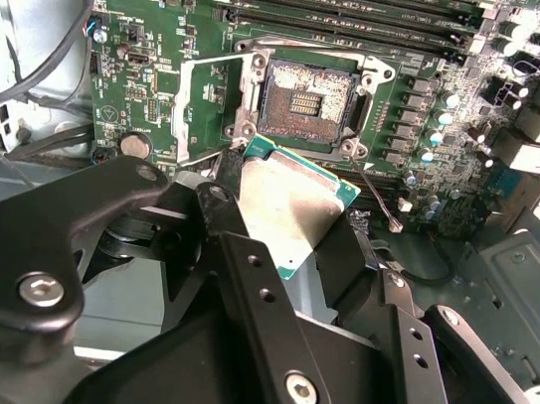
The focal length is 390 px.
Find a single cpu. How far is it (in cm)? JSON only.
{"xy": [291, 198], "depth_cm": 14.4}
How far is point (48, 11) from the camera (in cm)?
24.4
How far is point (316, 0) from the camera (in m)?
0.23
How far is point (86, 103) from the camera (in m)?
0.28
